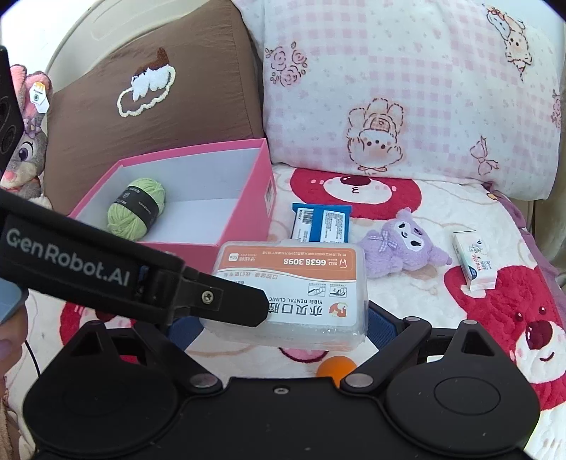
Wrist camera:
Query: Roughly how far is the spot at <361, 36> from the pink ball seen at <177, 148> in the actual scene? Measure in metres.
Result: No pink ball in view, so I can't say.
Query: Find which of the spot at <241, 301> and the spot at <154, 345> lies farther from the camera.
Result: the spot at <241, 301>
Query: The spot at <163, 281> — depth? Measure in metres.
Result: 0.062 metres
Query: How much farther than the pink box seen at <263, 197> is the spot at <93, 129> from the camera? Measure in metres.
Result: 0.085 metres
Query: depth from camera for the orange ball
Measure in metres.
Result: 0.206 metres
